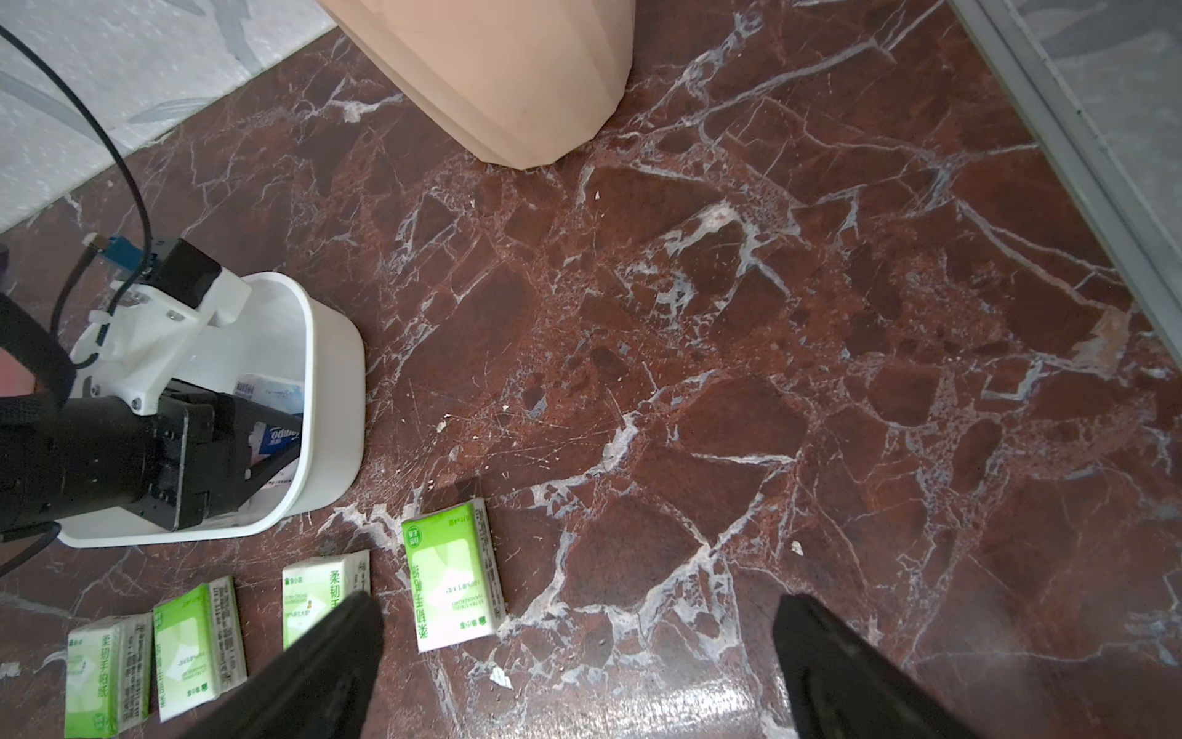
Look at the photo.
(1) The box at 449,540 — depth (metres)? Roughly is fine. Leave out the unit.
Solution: 0.26
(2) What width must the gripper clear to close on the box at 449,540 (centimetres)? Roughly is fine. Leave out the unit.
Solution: 5
